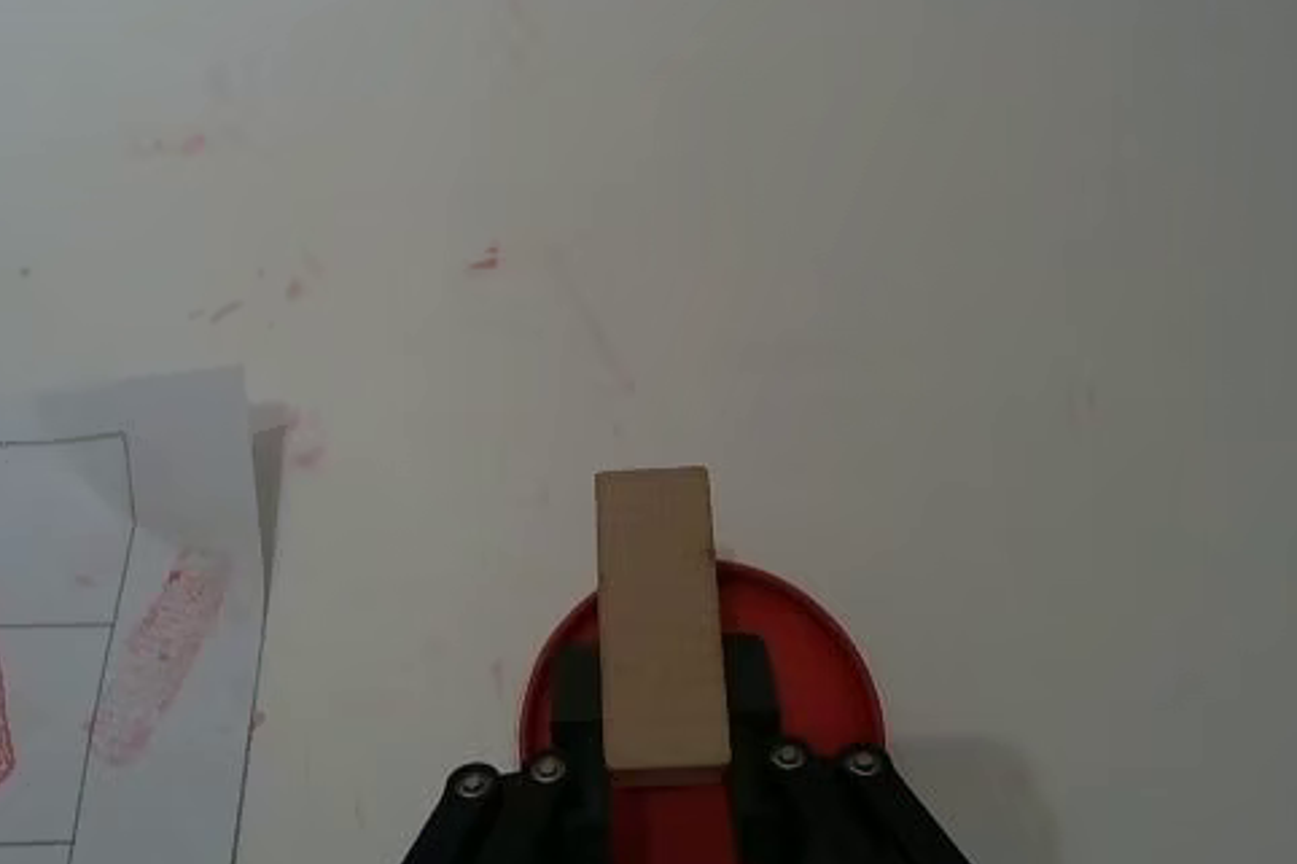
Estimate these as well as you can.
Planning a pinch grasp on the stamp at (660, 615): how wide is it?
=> 1.8 cm
